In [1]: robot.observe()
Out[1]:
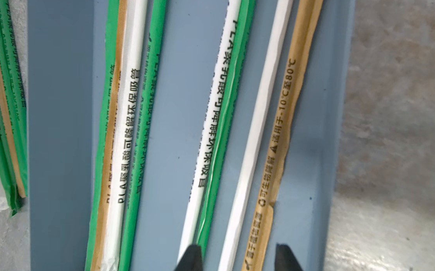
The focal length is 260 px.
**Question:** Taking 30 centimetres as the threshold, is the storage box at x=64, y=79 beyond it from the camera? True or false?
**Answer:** false

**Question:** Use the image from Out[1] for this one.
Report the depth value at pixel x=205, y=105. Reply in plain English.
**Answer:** Estimated at 15.9 centimetres.

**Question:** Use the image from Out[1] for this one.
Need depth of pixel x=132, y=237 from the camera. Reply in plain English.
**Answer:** 20.0 centimetres, roughly.

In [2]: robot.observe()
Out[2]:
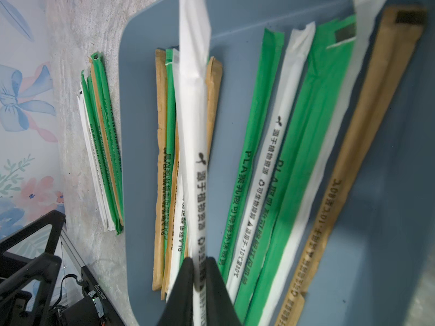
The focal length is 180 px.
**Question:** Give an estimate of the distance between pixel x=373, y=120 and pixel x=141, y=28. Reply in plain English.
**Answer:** Around 15.8 centimetres.

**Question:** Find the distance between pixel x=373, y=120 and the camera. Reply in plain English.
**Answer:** Looks like 9.1 centimetres.

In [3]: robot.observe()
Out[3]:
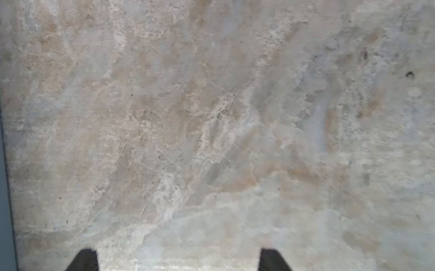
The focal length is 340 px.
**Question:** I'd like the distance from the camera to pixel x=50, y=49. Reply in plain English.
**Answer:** Somewhere near 20.3 centimetres.

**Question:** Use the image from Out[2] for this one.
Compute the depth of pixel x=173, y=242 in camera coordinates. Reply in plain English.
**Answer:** 18.3 centimetres or so.

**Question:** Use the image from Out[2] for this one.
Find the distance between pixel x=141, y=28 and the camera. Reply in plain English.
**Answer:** Estimated at 13.5 centimetres.

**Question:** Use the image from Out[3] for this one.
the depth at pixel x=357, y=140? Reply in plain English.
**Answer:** Approximately 18.4 centimetres.

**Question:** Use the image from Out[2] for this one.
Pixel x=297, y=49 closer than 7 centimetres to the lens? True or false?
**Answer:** false

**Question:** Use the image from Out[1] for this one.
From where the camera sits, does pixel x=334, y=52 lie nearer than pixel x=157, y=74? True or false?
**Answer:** true

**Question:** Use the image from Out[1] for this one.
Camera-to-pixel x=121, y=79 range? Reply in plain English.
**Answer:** Pixel x=121, y=79 sits about 17.6 centimetres away.

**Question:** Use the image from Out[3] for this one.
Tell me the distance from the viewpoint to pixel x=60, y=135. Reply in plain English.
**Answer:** 20.9 centimetres from the camera.

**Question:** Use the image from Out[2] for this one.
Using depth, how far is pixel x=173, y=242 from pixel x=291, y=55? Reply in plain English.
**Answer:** The distance is about 17.5 centimetres.

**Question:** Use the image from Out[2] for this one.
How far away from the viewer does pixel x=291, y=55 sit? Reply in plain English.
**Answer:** Close to 10.3 centimetres.

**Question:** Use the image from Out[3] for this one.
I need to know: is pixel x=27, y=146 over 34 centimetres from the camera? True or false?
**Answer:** false

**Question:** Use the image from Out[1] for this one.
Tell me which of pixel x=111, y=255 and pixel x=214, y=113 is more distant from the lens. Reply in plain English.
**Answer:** That would be pixel x=111, y=255.

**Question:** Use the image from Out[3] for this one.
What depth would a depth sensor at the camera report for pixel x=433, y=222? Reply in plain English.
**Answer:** It's about 18.4 centimetres away.

